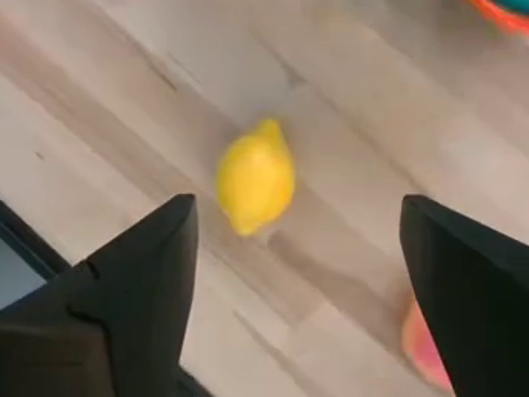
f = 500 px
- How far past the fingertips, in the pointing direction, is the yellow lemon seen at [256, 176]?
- 0.136m ahead.
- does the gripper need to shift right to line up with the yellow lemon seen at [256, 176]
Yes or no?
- no
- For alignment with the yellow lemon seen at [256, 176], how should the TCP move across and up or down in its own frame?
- It's 0.015m to the left and 0.057m down.
